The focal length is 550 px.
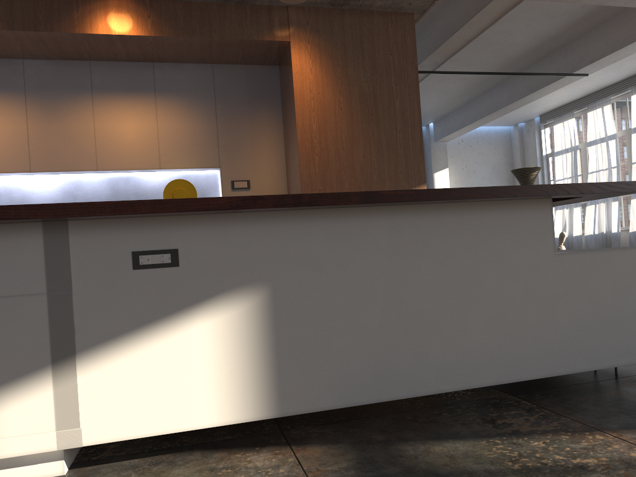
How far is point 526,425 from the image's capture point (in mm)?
2160

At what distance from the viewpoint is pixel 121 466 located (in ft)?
6.66

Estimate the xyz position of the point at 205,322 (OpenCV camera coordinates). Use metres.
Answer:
(-0.51, 0.27, 2.07)

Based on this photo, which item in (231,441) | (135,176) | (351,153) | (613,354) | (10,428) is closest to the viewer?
(10,428)

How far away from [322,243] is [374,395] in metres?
0.66

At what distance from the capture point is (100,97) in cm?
447

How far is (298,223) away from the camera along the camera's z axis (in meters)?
2.18

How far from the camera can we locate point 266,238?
7.03 ft

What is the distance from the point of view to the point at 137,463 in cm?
204

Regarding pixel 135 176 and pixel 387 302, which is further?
pixel 135 176

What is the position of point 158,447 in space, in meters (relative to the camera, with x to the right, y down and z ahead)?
(-0.74, 0.79, 2.21)

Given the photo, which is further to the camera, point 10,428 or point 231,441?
point 231,441

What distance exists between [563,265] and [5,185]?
14.0 feet

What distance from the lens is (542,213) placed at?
248 cm

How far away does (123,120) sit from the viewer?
14.8 feet

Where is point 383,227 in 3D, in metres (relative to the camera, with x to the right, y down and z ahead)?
(0.17, -0.09, 2.28)

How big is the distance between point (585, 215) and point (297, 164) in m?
10.9

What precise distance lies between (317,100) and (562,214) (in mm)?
10852

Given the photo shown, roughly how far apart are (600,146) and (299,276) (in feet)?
39.9

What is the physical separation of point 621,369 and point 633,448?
1.21 meters

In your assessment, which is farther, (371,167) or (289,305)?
(371,167)

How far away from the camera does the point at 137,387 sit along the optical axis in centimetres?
200

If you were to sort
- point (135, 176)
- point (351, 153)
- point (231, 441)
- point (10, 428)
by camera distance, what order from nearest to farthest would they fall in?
point (10, 428), point (231, 441), point (351, 153), point (135, 176)
